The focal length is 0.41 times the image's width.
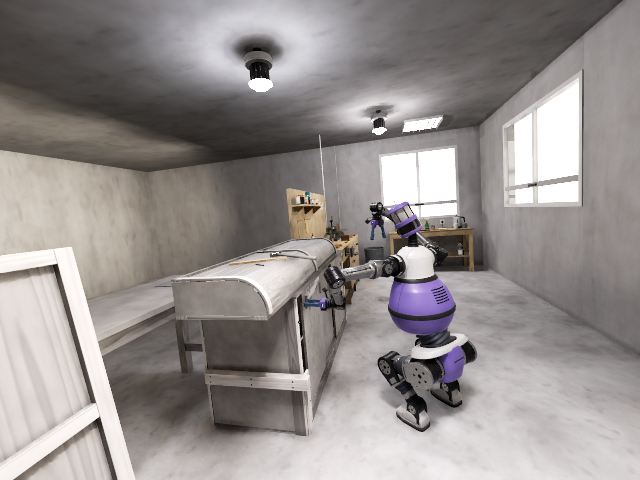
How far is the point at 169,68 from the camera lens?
8.255 feet

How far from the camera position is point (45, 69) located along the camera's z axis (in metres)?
2.375

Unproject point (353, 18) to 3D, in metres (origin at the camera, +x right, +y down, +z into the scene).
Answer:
(0.247, -1.635, 2.063)

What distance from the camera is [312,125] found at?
14.685 feet

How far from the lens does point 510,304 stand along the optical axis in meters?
3.406

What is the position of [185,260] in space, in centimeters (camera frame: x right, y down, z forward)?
(-344.2, 52.5, 715.5)

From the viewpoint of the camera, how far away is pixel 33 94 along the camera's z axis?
2.773 metres

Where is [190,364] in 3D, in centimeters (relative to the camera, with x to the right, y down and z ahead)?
(-114.8, 110.3, 247.7)

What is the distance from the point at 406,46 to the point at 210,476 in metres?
3.386

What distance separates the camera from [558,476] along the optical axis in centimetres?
128.8

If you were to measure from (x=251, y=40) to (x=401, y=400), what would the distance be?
9.506ft

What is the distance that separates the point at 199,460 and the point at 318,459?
0.659 m

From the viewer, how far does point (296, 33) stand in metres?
2.179

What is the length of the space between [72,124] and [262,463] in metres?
4.483

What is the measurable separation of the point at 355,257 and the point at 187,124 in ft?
10.404

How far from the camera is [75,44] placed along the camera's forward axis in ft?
6.866

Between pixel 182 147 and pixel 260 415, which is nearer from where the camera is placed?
pixel 260 415

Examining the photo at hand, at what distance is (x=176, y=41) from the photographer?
7.070ft

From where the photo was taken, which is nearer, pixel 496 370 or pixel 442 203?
pixel 496 370

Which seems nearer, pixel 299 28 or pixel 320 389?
pixel 320 389

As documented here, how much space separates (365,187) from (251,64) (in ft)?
12.957

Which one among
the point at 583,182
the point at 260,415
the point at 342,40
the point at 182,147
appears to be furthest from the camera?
the point at 182,147

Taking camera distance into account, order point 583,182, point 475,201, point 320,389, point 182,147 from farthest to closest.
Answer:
1. point 475,201
2. point 182,147
3. point 583,182
4. point 320,389
